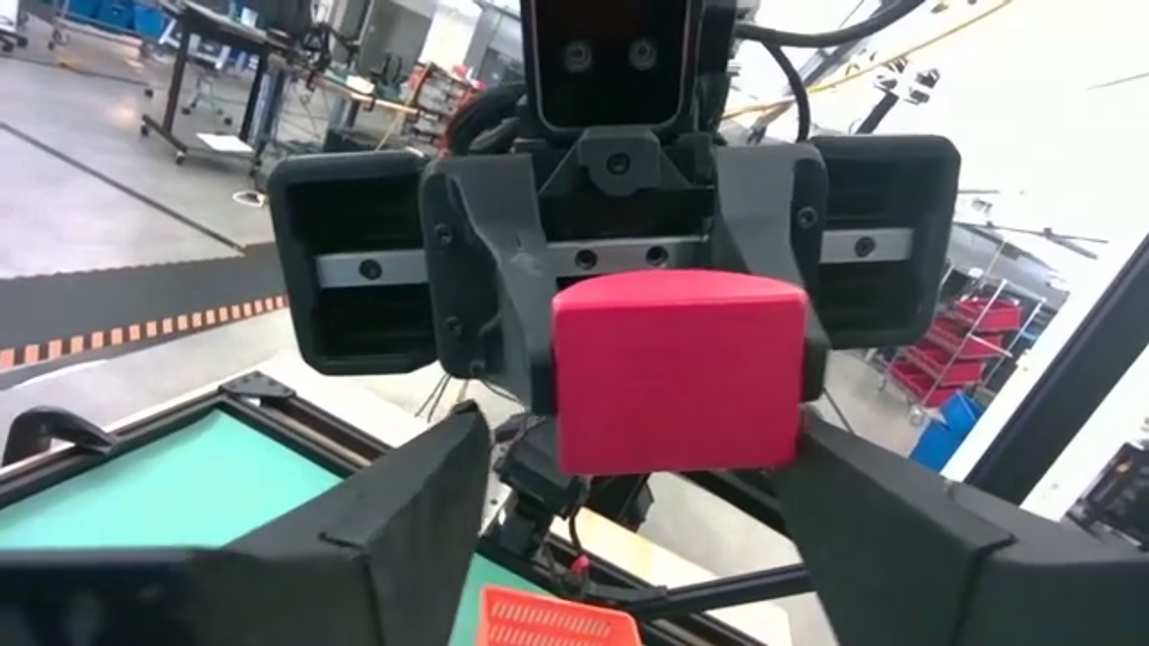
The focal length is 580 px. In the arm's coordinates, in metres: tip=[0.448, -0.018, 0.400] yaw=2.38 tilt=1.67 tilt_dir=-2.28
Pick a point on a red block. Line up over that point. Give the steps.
Red block: pixel (677, 368)
Where the gripper would land: (633, 429)
Offset right in the picture ≈ -0.004 m
Offset up in the picture ≈ -0.019 m, after correcting for the viewing angle (in raw pixels, the point is above the landing spot)
Picture right, in the arm's axes = (cos(yaw), sin(yaw)) = (cos(2.38), sin(2.38)) = (-0.724, 0.690)
Picture up, in the arm's axes = (-sin(yaw), cos(yaw)) = (-0.690, -0.724)
Move = offset right * picture right + offset up * picture up = -0.004 * (-0.724, 0.690) + (-0.019) * (-0.690, -0.724) = (0.016, 0.011) m
Target = tip + move = (0.448, -0.018) + (0.016, 0.011) = (0.464, -0.007) m
Distance to move = sqrt(0.016^2 + 0.011^2) = 0.019 m
Lined up already (within 0.02 m)? 0.019 < 0.02, so yes
